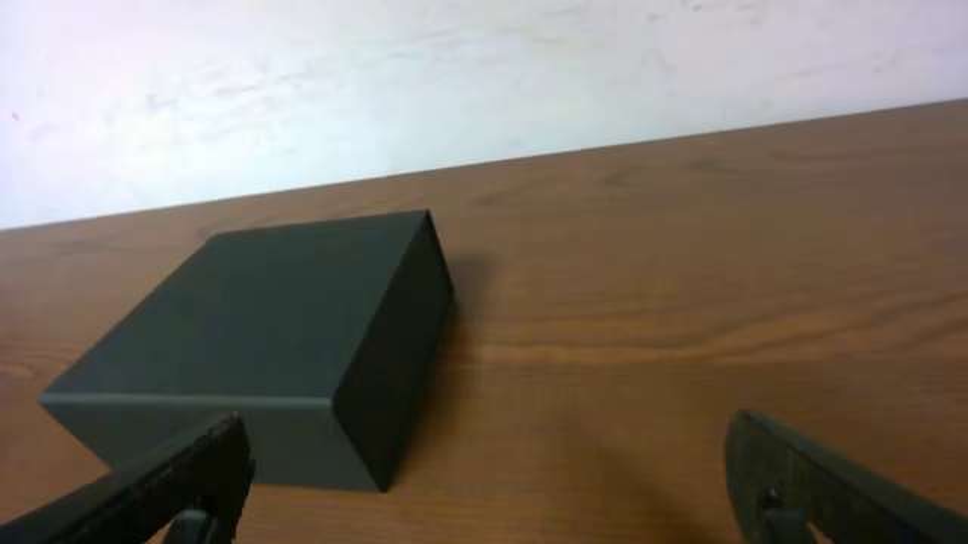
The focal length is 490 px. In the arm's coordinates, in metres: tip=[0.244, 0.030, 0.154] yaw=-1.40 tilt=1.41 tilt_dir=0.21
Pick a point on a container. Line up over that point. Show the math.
Container: pixel (273, 333)
Spot straight below the gripper: below the picture
Error right in the picture ~ -0.145 m
Error up in the picture ~ 0.158 m
Picture right, in the arm's axes = (cos(yaw), sin(yaw)) = (cos(-1.40), sin(-1.40)) = (0.170, -0.985)
Picture up, in the arm's axes = (-sin(yaw), cos(yaw)) = (0.985, 0.170)
Move = error right * picture right + error up * picture up = -0.145 * (0.170, -0.985) + 0.158 * (0.985, 0.170) = (0.131, 0.170) m
Target = tip + move = (0.244, 0.030) + (0.131, 0.170) = (0.375, 0.200) m
Length of the move = sqrt(0.131**2 + 0.170**2) = 0.215 m
Already lined up (within 0.02 m)? 0.215 >= 0.02, so no
